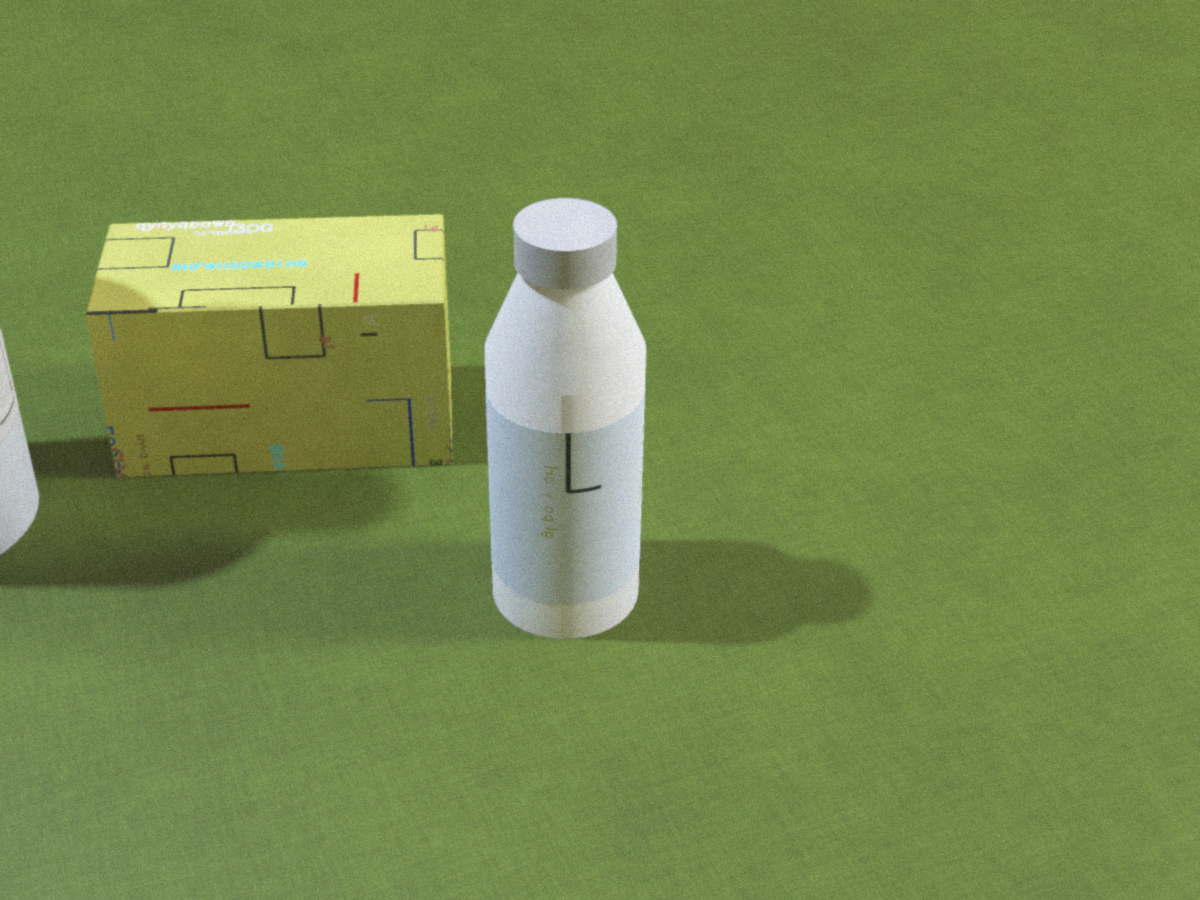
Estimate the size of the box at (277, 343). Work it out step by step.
Actual size ≈ 12.2 cm
Edges: (92, 351), (448, 337)
Apparent size = √((448 - 92)² + (351 - 337)²) = 356 px
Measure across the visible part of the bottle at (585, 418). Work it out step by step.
Actual size ≈ 4.8 cm
Edges: (487, 418), (643, 418)
Apparent size = 643 - 487 = 156 px
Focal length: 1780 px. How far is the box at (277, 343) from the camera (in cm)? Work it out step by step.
Distance = focal length · actual size / apparent size = 1780 · 12.2 / 356 = 61.0 cm
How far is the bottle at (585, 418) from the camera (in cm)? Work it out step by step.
Distance = focal length · actual size / apparent size = 1780 · 4.8 / 156 = 54.8 cm
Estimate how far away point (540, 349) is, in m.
0.522
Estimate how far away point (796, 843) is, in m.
0.517
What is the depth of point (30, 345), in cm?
71.6
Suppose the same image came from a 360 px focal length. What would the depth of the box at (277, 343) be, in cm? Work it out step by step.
Distance = focal length · actual size / apparent size = 360 · 12.2 / 356 = 12.3 cm
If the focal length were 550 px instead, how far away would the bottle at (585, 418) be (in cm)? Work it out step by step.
Distance = focal length · actual size / apparent size = 550 · 4.8 / 156 = 16.9 cm
